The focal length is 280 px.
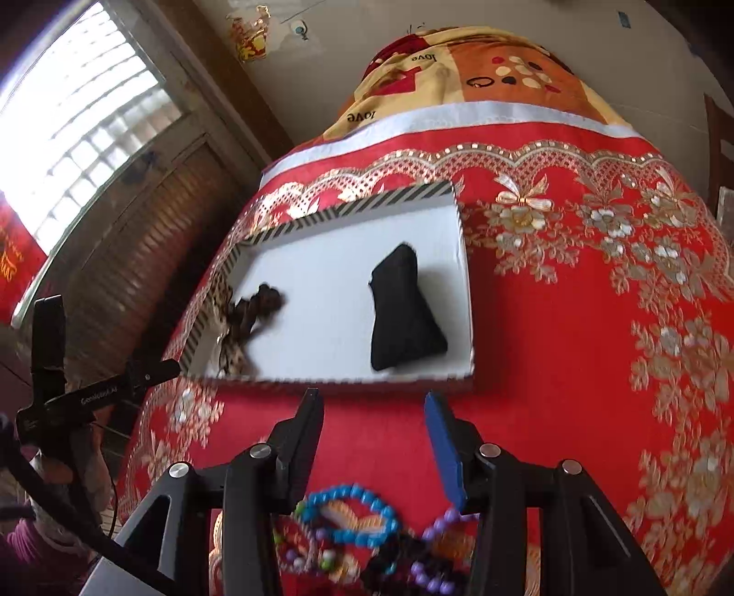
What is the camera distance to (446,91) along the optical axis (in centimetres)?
32.7

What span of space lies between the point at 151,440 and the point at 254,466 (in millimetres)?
398

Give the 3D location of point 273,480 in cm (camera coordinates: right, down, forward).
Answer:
(-2.7, 4.3, 6.8)

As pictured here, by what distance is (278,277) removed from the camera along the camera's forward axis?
1.161ft

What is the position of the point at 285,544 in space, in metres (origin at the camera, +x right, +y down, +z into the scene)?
(-0.068, 0.177, 0.171)

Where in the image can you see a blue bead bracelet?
(356, 516)

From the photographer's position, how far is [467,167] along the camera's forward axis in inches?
11.91

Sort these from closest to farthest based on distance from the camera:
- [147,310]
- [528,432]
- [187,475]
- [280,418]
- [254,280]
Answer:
[187,475], [528,432], [280,418], [254,280], [147,310]

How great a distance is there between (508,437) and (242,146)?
2.876ft

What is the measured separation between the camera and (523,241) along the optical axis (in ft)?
0.78

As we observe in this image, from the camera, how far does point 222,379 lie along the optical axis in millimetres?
245

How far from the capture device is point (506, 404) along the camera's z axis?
0.568 ft

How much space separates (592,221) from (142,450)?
2.179 ft

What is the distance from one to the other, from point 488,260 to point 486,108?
0.836ft

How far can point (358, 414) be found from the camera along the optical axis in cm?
21.3

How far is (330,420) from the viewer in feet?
0.72

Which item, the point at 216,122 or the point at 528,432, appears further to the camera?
the point at 216,122

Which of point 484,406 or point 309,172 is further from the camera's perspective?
point 309,172
